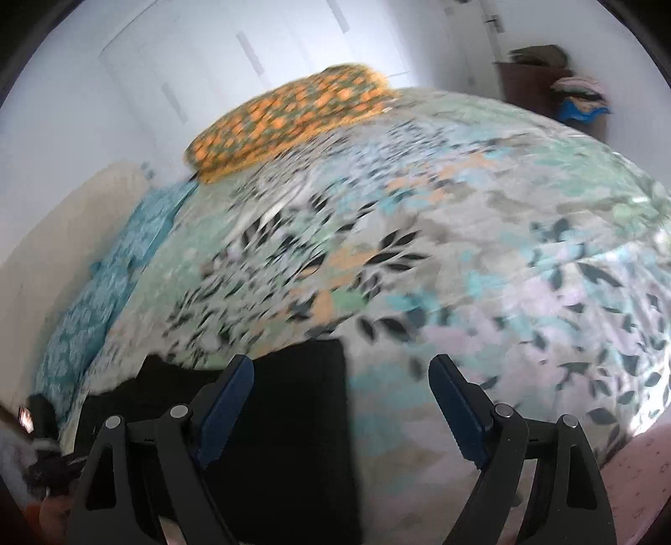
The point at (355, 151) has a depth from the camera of 24.4 inches.
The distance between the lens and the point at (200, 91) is 59.3 inches.
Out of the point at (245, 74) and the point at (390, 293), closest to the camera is the point at (390, 293).
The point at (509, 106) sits 21.0 inches from the camera.
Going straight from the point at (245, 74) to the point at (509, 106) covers 79.8 inches.
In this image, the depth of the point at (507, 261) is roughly 9.3 inches.
